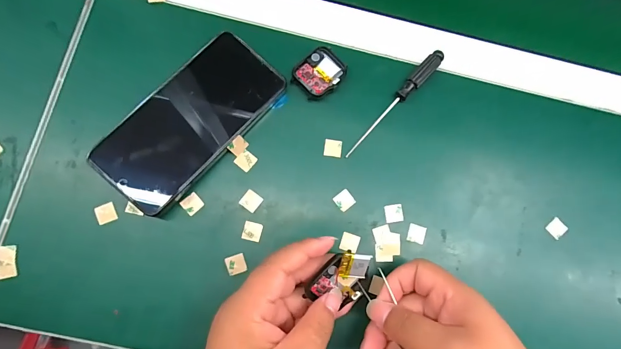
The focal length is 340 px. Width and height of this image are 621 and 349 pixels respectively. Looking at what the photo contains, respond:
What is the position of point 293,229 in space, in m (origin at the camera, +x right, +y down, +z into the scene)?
(-0.014, 0.048, 0.292)

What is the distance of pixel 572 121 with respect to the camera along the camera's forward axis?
318mm

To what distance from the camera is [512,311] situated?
0.923 feet

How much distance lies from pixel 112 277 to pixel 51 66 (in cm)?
19.1

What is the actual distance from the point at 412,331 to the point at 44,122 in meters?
0.341

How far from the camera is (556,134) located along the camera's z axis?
1.035 ft

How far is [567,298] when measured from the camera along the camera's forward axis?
285mm

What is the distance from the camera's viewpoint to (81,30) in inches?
12.83

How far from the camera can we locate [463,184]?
304 mm

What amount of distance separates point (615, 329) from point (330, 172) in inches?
11.53

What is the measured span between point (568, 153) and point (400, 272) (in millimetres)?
215

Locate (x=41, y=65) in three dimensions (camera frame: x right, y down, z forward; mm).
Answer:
(-231, -94, 312)

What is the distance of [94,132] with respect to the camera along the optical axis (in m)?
0.308

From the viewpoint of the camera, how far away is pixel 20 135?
0.303 m

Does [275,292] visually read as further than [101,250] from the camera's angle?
No

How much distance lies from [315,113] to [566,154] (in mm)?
246

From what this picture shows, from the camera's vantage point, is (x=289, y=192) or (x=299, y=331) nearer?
(x=299, y=331)

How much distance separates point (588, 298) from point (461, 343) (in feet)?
0.609

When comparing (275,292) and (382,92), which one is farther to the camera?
(382,92)

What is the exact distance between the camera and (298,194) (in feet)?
0.977

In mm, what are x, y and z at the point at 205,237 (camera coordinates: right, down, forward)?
(-88, 54, 292)
